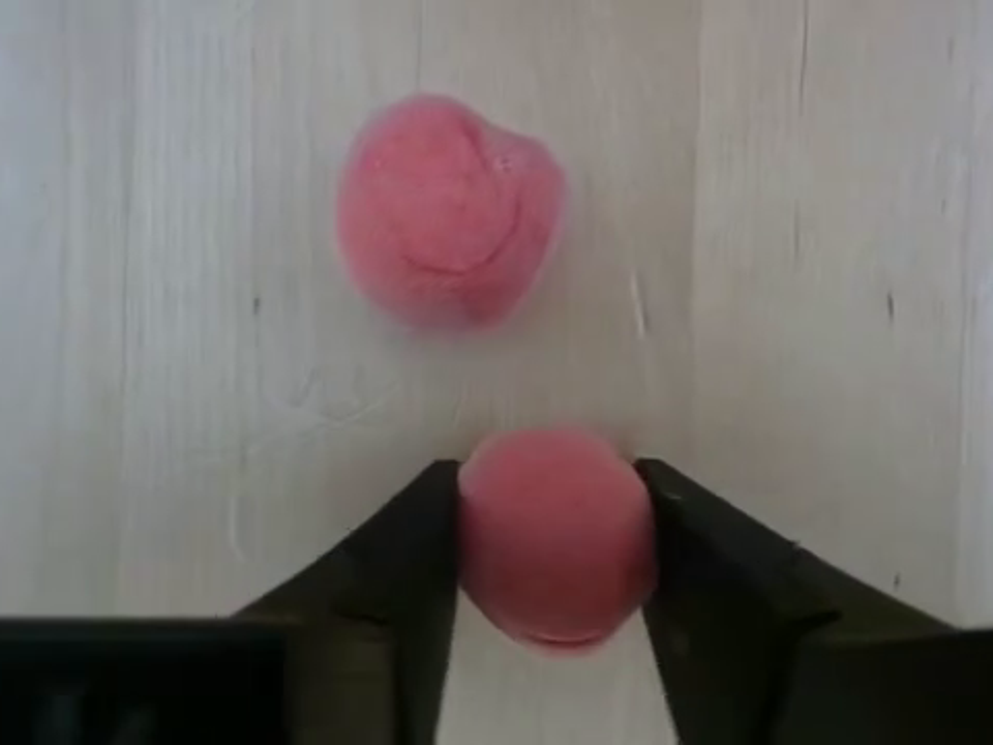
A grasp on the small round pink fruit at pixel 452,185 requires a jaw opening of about 3 cm.
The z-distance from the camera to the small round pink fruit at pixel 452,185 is 8 cm.
